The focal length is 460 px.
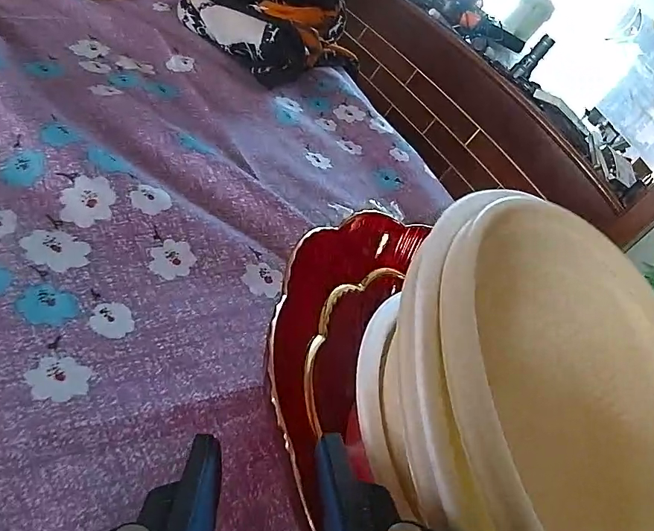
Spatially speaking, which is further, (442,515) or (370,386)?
(370,386)

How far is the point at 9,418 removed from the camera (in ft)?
0.357

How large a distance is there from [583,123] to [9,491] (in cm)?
105.1

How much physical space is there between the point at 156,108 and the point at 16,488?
224 millimetres

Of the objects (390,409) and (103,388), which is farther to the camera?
(103,388)

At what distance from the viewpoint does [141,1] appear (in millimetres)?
360

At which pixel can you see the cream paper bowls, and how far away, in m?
[569,415], 0.153 m

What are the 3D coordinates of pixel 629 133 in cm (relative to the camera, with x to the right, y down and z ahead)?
(67.9, -31.4, 83.4)

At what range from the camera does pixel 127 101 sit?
0.238 metres

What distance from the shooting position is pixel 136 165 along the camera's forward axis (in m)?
0.210

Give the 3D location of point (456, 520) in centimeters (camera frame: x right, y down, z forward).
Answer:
(2.8, 4.9, 7.9)

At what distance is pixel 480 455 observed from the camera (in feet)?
0.270

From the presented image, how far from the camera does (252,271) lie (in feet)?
0.684

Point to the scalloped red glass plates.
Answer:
[331,288]

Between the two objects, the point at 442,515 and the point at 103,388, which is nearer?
the point at 442,515

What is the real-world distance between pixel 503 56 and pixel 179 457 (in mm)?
1113

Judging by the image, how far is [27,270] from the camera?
0.145 metres

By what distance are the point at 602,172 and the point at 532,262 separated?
0.779 m

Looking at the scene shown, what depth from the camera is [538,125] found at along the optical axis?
0.812m
